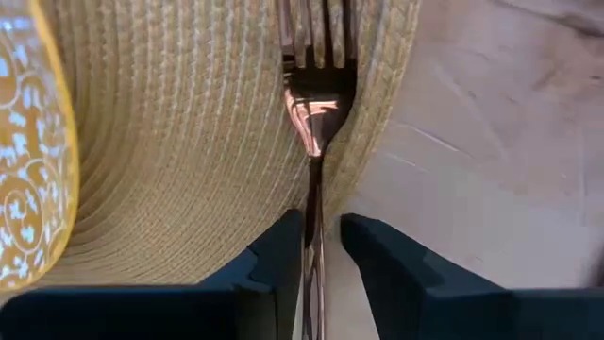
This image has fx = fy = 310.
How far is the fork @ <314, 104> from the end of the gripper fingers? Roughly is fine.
4 cm
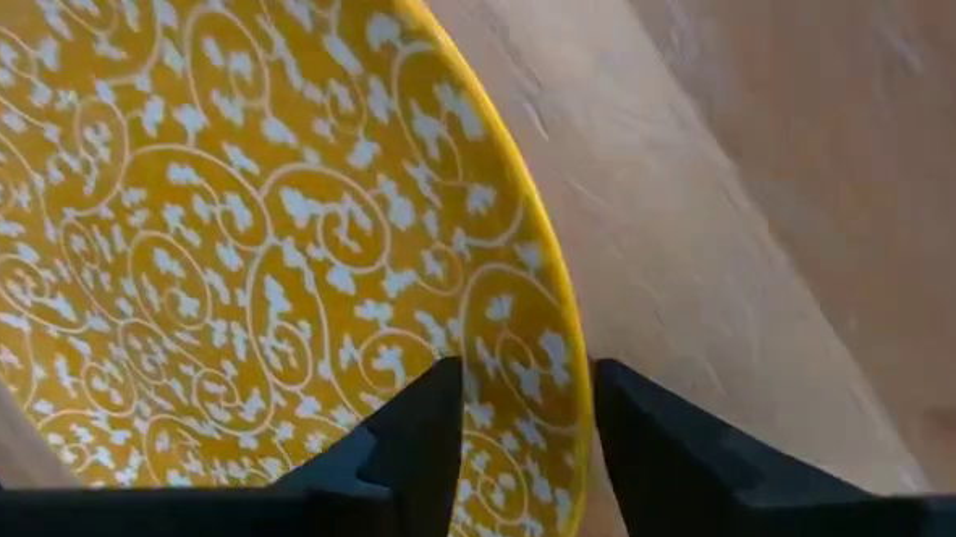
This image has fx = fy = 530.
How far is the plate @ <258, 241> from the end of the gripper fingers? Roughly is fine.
7 cm
